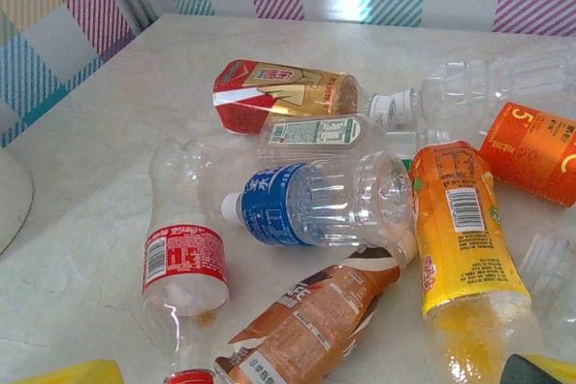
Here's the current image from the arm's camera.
Camera view: the red-and-gold bottle at (282, 92) left or right of the gripper? Format: JSON
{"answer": "left"}
Give the sideways, vertical and forward/back distances from the fingertips to the orange NFC bottle at (548, 149). (Unit: inches) Roughly is fine. Format: JSON Positive means right and down and forward.
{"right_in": 7, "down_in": 0, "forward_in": 8}
End effector frame, image vertical: up or down toward the red-and-gold bottle at (282, 92)? Format: JSON
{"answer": "up"}
I need the distance between the fingertips and the blue-labelled bottle at (320, 198). (Unit: inches) Roughly is fine. Format: JSON
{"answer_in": 7}
